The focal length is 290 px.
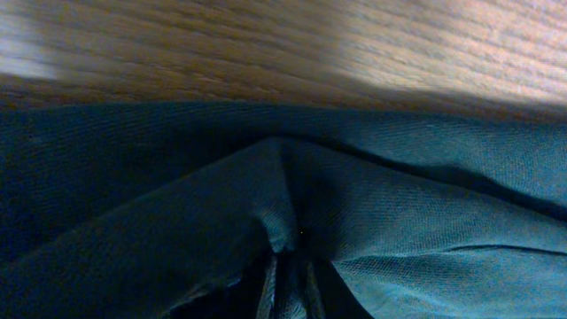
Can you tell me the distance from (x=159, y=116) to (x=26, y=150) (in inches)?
1.22

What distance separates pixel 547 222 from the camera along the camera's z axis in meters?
0.11

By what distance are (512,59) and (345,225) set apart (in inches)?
2.83

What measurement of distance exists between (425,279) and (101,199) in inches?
4.47

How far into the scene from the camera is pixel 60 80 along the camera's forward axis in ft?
0.21

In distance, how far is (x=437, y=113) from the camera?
0.09 m

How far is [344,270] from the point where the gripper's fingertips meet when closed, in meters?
0.02

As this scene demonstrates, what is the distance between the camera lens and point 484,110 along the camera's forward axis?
0.10 m

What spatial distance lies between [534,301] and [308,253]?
0.13 meters

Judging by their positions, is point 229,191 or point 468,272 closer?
point 229,191

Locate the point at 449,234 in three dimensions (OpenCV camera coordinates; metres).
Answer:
(0.057, 0.026, 0.100)

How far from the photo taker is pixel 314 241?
8.7 cm

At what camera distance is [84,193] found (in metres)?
0.07

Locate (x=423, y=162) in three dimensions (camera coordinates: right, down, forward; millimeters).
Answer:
(45, 1, 94)

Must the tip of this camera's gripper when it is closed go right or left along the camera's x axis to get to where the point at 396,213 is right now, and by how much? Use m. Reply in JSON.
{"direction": "right", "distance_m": 0.036}

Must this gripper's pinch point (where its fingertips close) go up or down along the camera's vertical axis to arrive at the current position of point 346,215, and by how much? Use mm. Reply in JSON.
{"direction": "up", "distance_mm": 17}

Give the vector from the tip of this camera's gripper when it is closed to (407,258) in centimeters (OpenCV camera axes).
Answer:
(4.4, 0.2, 0.7)

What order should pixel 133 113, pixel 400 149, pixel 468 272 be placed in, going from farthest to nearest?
pixel 468 272
pixel 400 149
pixel 133 113

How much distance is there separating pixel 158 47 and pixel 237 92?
2.1cm

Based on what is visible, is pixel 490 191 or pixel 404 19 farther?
pixel 490 191

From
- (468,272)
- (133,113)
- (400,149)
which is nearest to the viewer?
(133,113)

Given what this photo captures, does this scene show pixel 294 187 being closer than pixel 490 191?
Yes

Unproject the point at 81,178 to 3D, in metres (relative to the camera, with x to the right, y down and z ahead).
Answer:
(-0.051, 0.005, 0.072)

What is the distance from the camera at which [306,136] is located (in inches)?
3.28

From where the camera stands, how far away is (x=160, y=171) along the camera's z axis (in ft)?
0.25

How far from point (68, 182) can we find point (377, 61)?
3.37 inches

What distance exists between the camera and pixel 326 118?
0.08 metres
